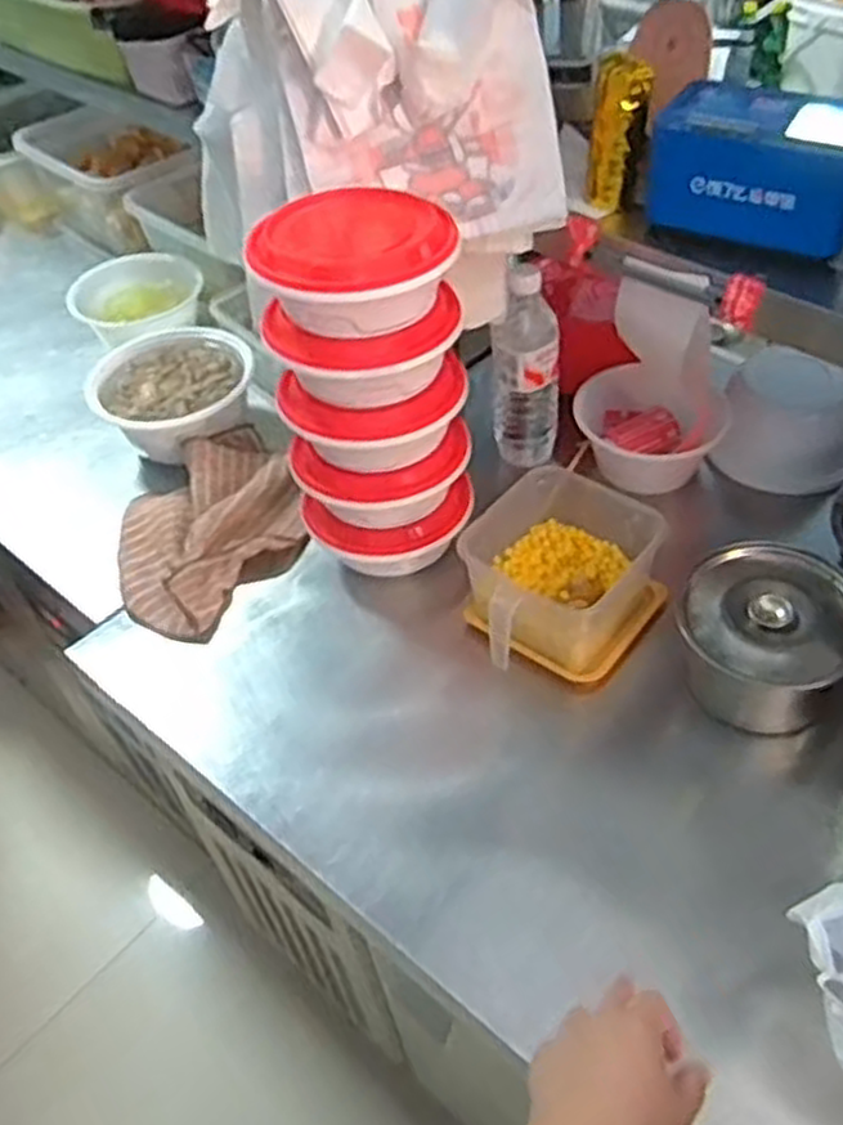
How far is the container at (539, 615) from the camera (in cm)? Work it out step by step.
Opposite edges: (568, 469), (568, 676)
True span ≈ 18.9 cm
Span in the image = 676 − 469 = 207 px
Focal length ≈ 920 px
Distance = focal length × true span ÷ span in the image = 920 × 18.9 ÷ 207 = 84.0 cm
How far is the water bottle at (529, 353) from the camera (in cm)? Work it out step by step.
Opposite edges: (525, 262), (524, 470)
True span ≈ 21.9 cm
Span in the image = √((525 − 524)² + (470 − 262)²) = 208 px
Distance = focal length × true span ÷ span in the image = 920 × 21.9 ÷ 208 = 96.9 cm
